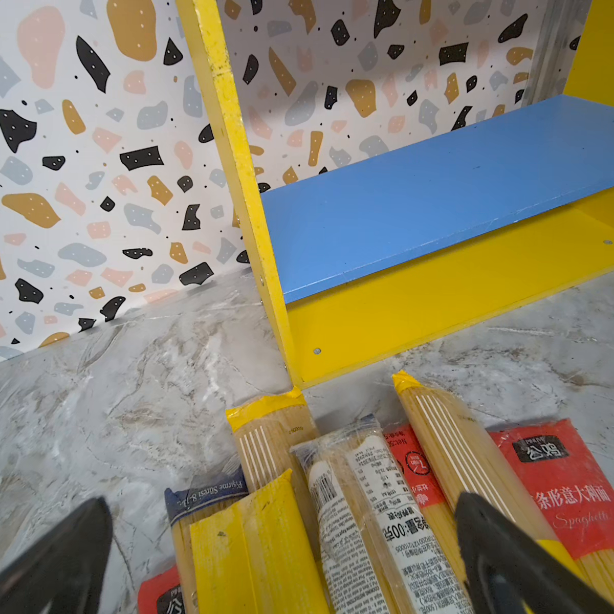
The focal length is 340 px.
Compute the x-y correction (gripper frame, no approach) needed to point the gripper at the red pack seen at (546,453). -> right: 226 mm / down: 136 mm
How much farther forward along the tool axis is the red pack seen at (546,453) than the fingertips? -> 153 mm
